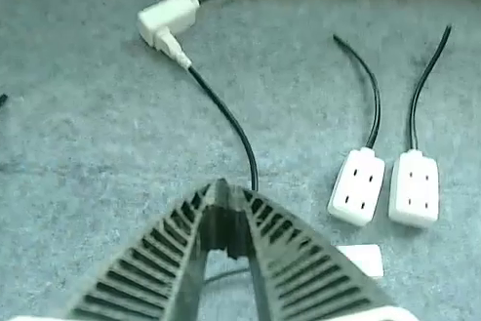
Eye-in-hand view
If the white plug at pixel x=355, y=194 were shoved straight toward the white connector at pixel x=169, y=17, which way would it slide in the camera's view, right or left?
left
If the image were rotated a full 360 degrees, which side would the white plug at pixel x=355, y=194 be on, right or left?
right
